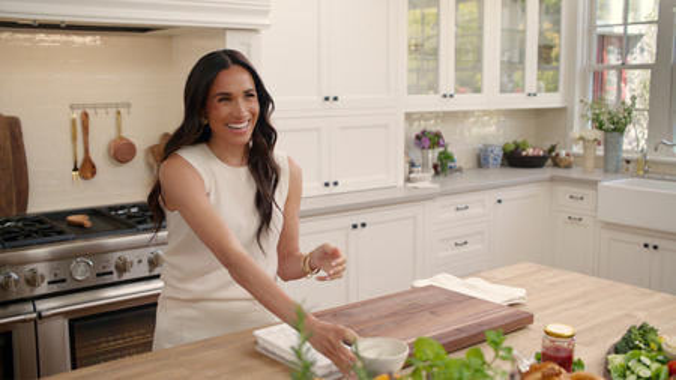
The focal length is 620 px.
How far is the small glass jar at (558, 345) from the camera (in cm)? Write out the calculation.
Edges: (566, 324), (566, 371)
Physical span ≈ 9.7 cm
Apparent span = 371 - 324 = 47 px
Distance = focal length * physical span / apparent span = 620 * 9.7 / 47 = 128.0 cm
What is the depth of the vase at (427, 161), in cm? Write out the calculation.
Edges: (428, 148), (426, 173)
Physical span ≈ 17.2 cm
Apparent span = sqrt((428 - 426)^2 + (173 - 148)^2) = 25 px
Distance = focal length * physical span / apparent span = 620 * 17.2 / 25 = 426.6 cm
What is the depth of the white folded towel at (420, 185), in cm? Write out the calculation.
Edges: (405, 184), (438, 184)
Physical span ≈ 20.9 cm
Apparent span = 438 - 405 = 33 px
Distance = focal length * physical span / apparent span = 620 * 20.9 / 33 = 392.7 cm
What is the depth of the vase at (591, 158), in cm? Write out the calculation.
Edges: (590, 140), (588, 172)
Physical span ≈ 24.1 cm
Apparent span = sqrt((590 - 588)^2 + (172 - 140)^2) = 32 px
Distance = focal length * physical span / apparent span = 620 * 24.1 / 32 = 466.9 cm
